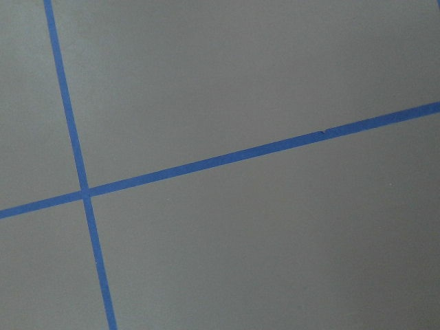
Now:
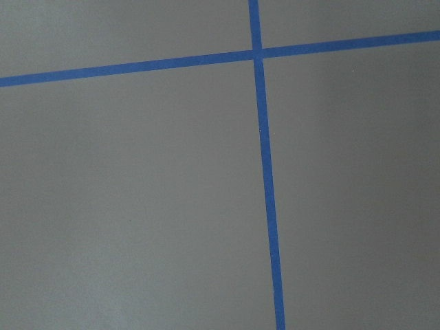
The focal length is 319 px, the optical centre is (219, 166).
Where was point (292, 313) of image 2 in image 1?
out of view
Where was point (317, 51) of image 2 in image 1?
[138, 183]
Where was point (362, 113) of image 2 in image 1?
[186, 236]
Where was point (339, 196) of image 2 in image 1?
[178, 319]
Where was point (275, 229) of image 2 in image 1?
out of view
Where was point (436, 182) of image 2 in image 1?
[270, 299]
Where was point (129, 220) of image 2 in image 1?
out of view
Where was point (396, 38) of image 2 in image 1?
[205, 161]
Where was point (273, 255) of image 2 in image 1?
out of view
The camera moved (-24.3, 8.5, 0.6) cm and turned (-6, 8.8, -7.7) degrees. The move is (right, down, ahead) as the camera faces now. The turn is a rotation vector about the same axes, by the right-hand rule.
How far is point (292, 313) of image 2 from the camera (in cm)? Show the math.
Same point in image 1: out of view, so can't triangulate
Depth by eye ≈ 35.1 cm
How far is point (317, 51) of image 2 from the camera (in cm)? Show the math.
Same point in image 1: (138, 183)
Lens distortion: small
With the camera's turn undone = (138, 183) rotated by (6, -8.8, 7.7) degrees = (84, 135)
Disparity in x = 84 - 317 = -233 px
Pixels from centre = 84 - 219 = -135 px
Depth = (focal length × move right - pixels from centre × move ahead) / disparity = (319 × (-24.3) - (-135) × 0.6) / (-233) = (-7751.7 - (-81)) / (-233) = -7670.7 / (-233) = 32.9 cm
